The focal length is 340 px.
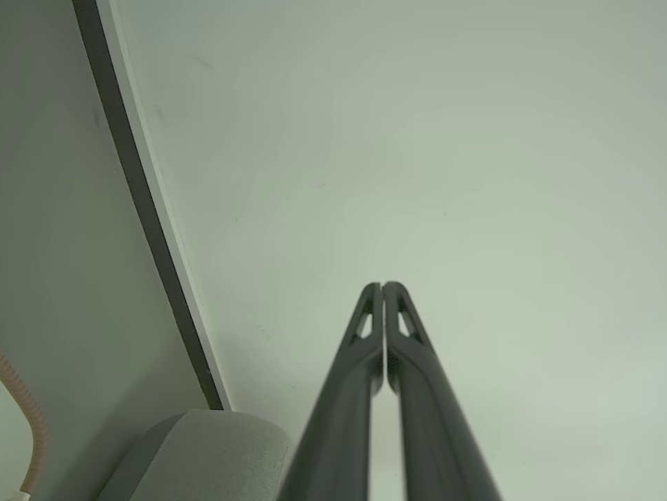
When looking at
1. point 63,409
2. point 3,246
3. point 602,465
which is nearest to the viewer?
point 3,246

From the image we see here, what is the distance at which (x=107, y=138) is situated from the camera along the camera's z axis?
66.0 centimetres

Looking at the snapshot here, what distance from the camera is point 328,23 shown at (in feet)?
1.745

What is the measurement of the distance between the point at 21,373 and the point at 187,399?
45.6 centimetres

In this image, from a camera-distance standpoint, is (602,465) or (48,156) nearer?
(48,156)

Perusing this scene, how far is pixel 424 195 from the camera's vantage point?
2.056 ft

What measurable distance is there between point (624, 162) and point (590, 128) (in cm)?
9.5

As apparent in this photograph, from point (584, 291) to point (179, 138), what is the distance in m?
0.863

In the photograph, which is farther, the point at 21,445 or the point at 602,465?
the point at 602,465

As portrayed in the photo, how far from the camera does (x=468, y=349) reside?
77.7cm

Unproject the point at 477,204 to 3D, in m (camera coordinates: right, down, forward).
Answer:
(0.273, -0.088, 0.616)

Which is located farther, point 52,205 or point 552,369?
point 552,369

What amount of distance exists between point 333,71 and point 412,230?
0.311 metres

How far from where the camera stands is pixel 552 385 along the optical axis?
0.787m

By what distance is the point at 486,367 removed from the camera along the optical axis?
0.793 metres

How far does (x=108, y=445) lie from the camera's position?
0.652m

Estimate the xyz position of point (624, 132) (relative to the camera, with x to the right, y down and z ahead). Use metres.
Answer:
(0.491, -0.202, 0.515)

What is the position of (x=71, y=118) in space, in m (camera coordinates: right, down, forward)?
(-0.416, -0.211, 0.590)

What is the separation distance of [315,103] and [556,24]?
0.391 meters

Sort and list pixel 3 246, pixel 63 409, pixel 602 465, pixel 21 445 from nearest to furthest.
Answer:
pixel 21 445 < pixel 3 246 < pixel 63 409 < pixel 602 465

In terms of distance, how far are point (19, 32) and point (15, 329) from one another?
40.8 centimetres

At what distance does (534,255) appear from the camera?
0.643m

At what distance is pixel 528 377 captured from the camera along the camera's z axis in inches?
30.99
